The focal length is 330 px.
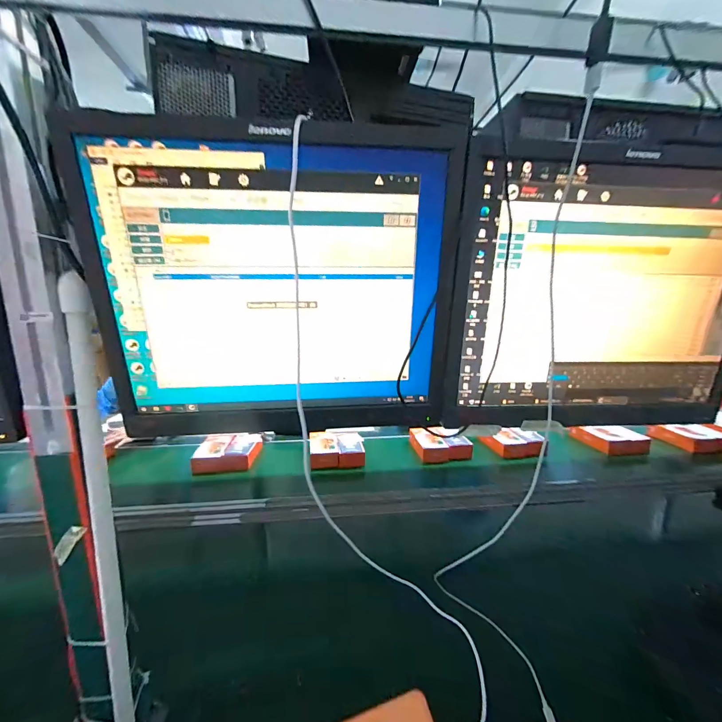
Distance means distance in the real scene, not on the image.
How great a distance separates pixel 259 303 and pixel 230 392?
114mm

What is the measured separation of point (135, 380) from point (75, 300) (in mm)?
103

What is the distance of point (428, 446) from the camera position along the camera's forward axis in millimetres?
1260

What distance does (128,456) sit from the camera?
1.454m

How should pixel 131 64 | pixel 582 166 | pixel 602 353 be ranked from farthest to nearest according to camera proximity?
pixel 602 353 > pixel 131 64 > pixel 582 166

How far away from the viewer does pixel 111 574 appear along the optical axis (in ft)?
1.310

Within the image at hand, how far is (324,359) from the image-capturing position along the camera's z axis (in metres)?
0.386

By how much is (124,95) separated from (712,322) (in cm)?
76.4

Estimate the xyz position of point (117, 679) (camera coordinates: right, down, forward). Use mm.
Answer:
(-307, 401, 419)

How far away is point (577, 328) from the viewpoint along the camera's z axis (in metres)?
0.621

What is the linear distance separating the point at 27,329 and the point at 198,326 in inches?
6.45

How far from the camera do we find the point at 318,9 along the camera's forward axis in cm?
30.4

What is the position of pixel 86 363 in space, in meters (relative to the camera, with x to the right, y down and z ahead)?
(-0.305, 0.003, 0.370)

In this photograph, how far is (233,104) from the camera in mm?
398

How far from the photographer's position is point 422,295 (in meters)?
0.367

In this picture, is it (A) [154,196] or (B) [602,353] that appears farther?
(B) [602,353]

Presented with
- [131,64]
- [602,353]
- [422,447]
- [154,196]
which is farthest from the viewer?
[422,447]

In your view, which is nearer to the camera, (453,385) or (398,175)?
(398,175)

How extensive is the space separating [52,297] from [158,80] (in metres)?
0.265

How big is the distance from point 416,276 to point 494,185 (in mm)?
122

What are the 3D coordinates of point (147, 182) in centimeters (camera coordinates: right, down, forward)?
(-19.9, -16.6, 30.9)

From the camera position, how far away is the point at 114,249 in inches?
12.71
